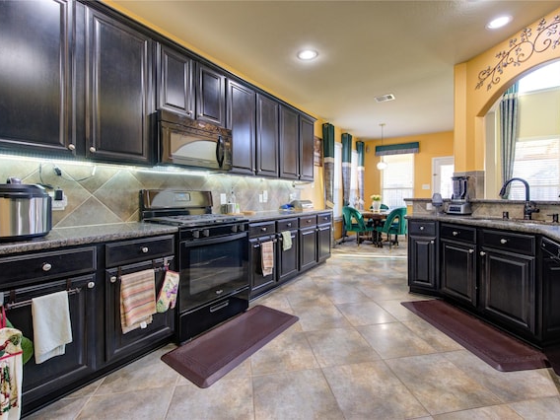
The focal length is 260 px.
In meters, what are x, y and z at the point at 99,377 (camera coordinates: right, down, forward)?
(-1.14, 1.05, 1.64)

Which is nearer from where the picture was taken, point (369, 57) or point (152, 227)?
point (152, 227)

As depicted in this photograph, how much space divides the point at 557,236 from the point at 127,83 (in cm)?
309

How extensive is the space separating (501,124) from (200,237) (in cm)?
588

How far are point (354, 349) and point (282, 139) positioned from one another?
9.19 ft

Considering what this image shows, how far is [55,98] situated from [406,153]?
7.55 meters

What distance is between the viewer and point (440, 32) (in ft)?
8.48

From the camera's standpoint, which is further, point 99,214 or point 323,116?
point 323,116

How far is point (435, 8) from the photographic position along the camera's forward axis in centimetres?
225

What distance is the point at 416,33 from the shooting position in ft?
8.55

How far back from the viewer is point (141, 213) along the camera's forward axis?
2.32 meters

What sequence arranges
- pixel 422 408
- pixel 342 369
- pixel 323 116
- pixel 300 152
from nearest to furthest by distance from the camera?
pixel 422 408, pixel 342 369, pixel 300 152, pixel 323 116

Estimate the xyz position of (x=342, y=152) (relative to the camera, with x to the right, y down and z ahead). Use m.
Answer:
(1.57, -1.44, 6.52)

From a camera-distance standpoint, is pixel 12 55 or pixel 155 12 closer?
pixel 12 55

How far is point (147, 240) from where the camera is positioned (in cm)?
180

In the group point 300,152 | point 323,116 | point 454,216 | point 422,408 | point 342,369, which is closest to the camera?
point 422,408

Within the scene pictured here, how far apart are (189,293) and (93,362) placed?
697 millimetres

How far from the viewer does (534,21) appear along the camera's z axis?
2.41m

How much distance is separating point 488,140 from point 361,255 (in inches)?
107

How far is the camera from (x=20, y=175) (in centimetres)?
170

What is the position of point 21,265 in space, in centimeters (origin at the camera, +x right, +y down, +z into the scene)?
(-126, 27, 126)

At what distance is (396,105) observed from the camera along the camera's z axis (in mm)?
4785

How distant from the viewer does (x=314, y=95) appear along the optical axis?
167 inches
